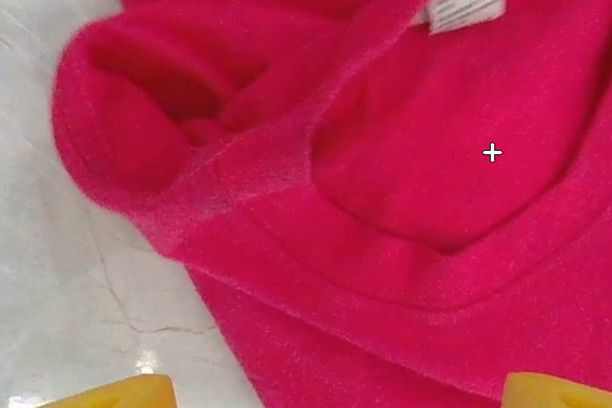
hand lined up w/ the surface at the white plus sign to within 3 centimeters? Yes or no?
no
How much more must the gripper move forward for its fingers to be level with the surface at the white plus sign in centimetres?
10.5 centimeters
